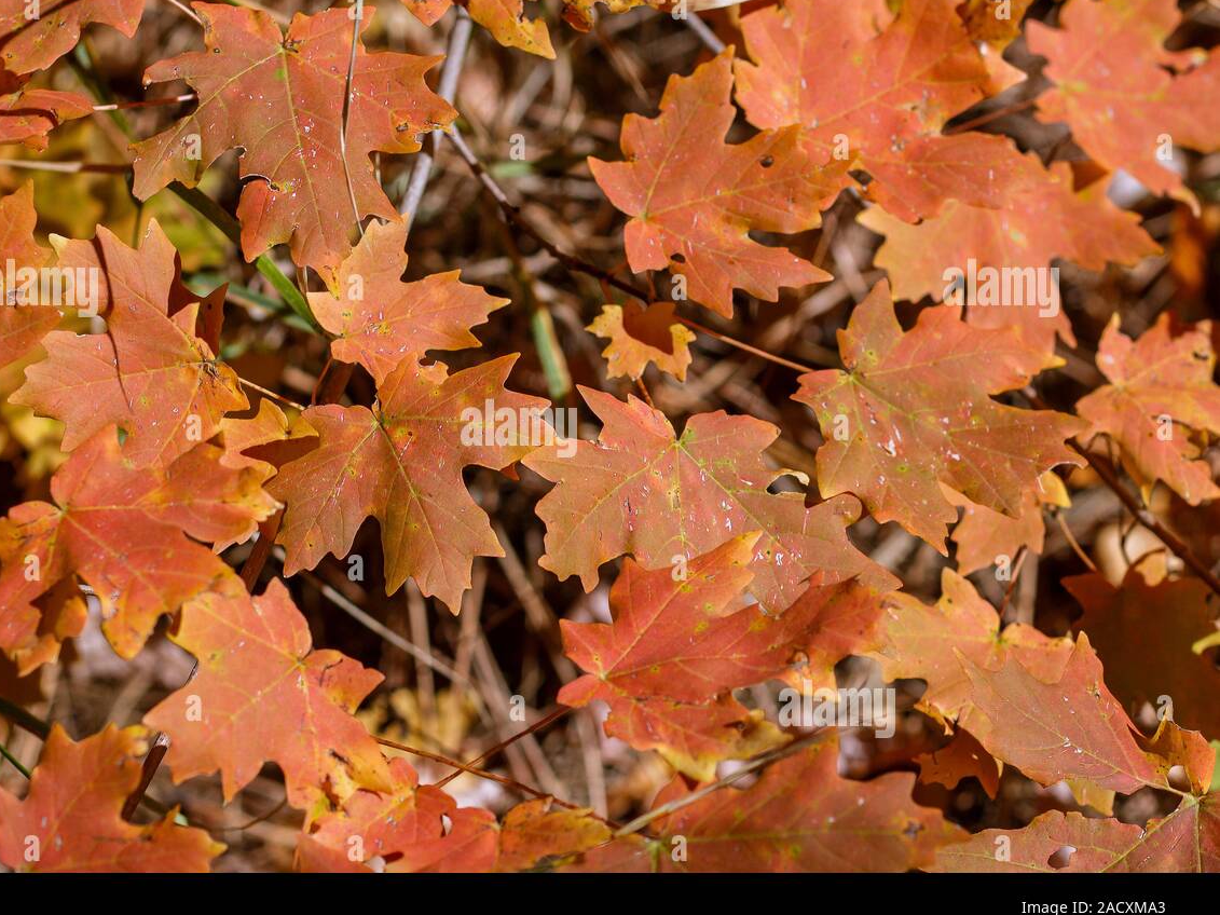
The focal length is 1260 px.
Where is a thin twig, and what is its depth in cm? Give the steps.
Pixel: (485, 775)
Edges: (373, 736), (615, 825)
Apparent size = √((615 - 373)² + (825 - 736)²) = 258 px
Real size ≈ 6.3 cm
Depth = focal length · real size / apparent size = 1260 · 6.3 / 258 = 30.8 cm
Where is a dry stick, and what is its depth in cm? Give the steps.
Pixel: (585, 263)
Edges: (442, 132), (807, 372)
Apparent size = √((807 - 442)² + (372 - 132)²) = 437 px
Real size ≈ 12.3 cm
Depth = focal length · real size / apparent size = 1260 · 12.3 / 437 = 35.5 cm
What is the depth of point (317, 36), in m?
0.313
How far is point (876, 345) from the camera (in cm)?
33.5
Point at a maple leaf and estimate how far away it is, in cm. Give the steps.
Pixel: (793, 823)
Edges: (588, 857), (961, 831)
Apparent size = √((961 - 588)² + (857 - 831)²) = 374 px
Real size ≈ 8.4 cm
Depth = focal length · real size / apparent size = 1260 · 8.4 / 374 = 28.3 cm
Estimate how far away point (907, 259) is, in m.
0.374
